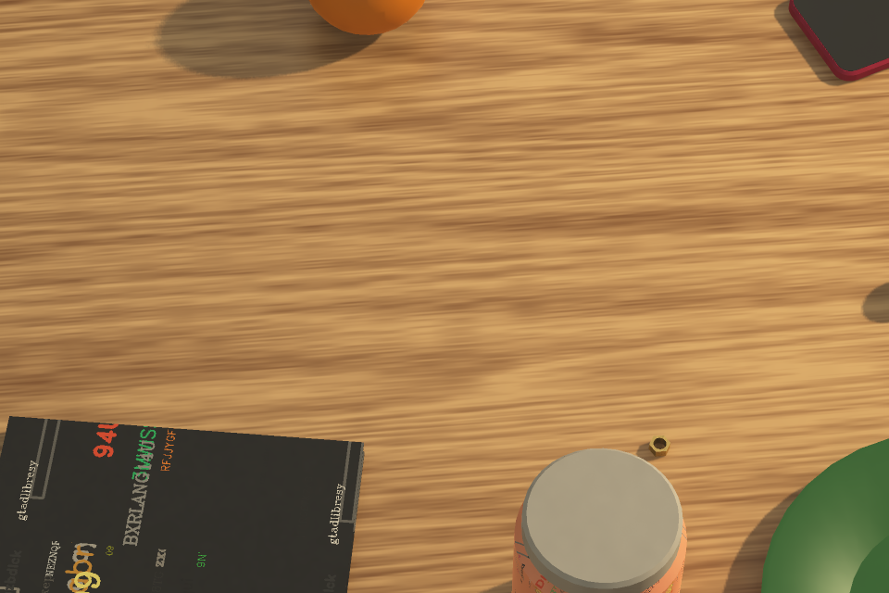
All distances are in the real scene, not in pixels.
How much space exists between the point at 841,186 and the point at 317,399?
32.2 centimetres

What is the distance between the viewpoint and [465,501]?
1261mm

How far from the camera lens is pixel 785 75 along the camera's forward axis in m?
1.420

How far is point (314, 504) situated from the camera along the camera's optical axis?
1248 millimetres

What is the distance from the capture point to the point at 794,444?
1.279 metres

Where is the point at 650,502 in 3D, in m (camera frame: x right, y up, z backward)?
(0.095, -0.095, -1.129)

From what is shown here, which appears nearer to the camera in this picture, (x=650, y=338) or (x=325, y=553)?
(x=325, y=553)

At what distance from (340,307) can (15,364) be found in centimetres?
17.6

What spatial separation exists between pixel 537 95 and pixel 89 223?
266mm

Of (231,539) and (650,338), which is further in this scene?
(650,338)

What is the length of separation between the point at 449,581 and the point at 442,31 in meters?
0.362

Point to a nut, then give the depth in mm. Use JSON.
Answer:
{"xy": [659, 440], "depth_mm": 1278}

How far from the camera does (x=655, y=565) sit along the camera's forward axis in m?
1.111

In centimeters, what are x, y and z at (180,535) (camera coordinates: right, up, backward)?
(-13.3, -12.0, -123.9)

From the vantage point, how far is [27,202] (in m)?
1.370

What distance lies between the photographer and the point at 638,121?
140.1cm

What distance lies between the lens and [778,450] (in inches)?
50.28

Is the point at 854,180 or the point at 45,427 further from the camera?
the point at 854,180
